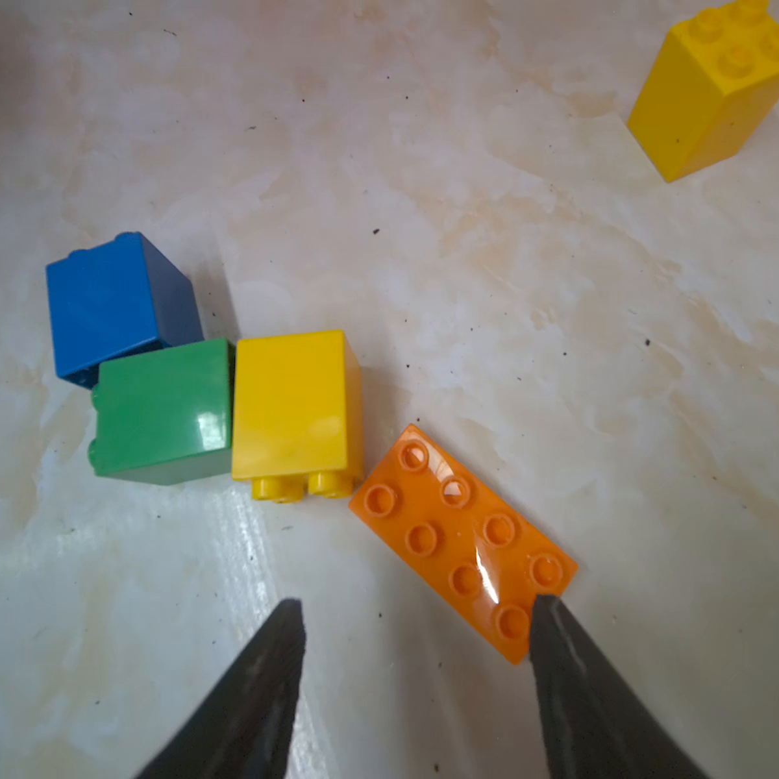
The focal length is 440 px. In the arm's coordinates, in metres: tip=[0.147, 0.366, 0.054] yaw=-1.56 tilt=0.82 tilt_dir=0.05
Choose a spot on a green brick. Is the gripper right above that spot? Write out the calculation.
Green brick: pixel (160, 411)
Spot straight below the gripper: (420, 602)
Gap right in the picture: about -0.073 m
Gap up in the picture: about 0.049 m
Picture right, in the arm's axes = (cos(yaw), sin(yaw)) = (cos(-1.56), sin(-1.56)) = (0.011, -1.000)
Picture up, in the arm's axes = (-sin(yaw), cos(yaw)) = (1.000, 0.011)
Move = gap right * picture right + gap up * picture up = -0.073 * (0.011, -1.000) + 0.049 * (1.000, 0.011) = (0.048, 0.074) m
New position = tip + move = (0.147, 0.366) + (0.048, 0.074) = (0.195, 0.440) m
Distance to move = sqrt(0.048^2 + 0.074^2) = 0.088 m
Lined up (within 0.02 m)? 0.088 >= 0.02, so no
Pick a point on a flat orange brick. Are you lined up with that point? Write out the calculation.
Flat orange brick: pixel (461, 543)
Spot straight below the gripper: (420, 602)
Gap right in the picture: about 0.012 m
Gap up in the picture: about 0.017 m
Picture right, in the arm's axes = (cos(yaw), sin(yaw)) = (cos(-1.56), sin(-1.56)) = (0.011, -1.000)
Picture up, in the arm's axes = (-sin(yaw), cos(yaw)) = (1.000, 0.011)
Move = gap right * picture right + gap up * picture up = 0.012 * (0.011, -1.000) + 0.017 * (1.000, 0.011) = (0.017, -0.012) m
New position = tip + move = (0.147, 0.366) + (0.017, -0.012) = (0.164, 0.354) m
Distance to move = sqrt(0.017^2 + (-0.012)^2) = 0.021 m
Lined up (within 0.02 m)? 0.021 >= 0.02, so no
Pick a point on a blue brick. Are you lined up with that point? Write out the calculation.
Blue brick: pixel (116, 304)
Spot straight below the gripper: (420, 602)
Gap right in the picture: about -0.094 m
Gap up in the picture: about 0.081 m
Picture right, in the arm's axes = (cos(yaw), sin(yaw)) = (cos(-1.56), sin(-1.56)) = (0.011, -1.000)
Picture up, in the arm's axes = (-sin(yaw), cos(yaw)) = (1.000, 0.011)
Move = gap right * picture right + gap up * picture up = -0.094 * (0.011, -1.000) + 0.081 * (1.000, 0.011) = (0.080, 0.095) m
New position = tip + move = (0.147, 0.366) + (0.080, 0.095) = (0.227, 0.461) m
Distance to move = sqrt(0.080^2 + 0.095^2) = 0.124 m
Lined up (within 0.02 m)? 0.124 >= 0.02, so no
